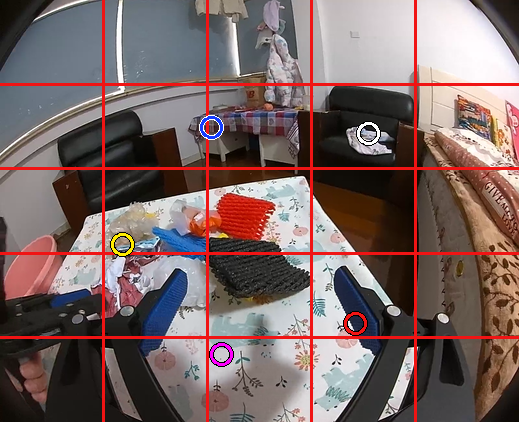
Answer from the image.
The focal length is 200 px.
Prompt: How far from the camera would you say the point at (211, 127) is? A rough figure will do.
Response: about 1926 millimeters

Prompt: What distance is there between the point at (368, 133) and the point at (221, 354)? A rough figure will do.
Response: about 1529 millimeters

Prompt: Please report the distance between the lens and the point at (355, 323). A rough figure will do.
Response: about 79 millimeters

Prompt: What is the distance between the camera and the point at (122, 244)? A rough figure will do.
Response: about 250 millimeters

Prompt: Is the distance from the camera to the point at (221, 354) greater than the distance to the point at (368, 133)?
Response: no

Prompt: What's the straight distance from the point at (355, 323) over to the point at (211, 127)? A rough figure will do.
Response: about 2156 millimeters

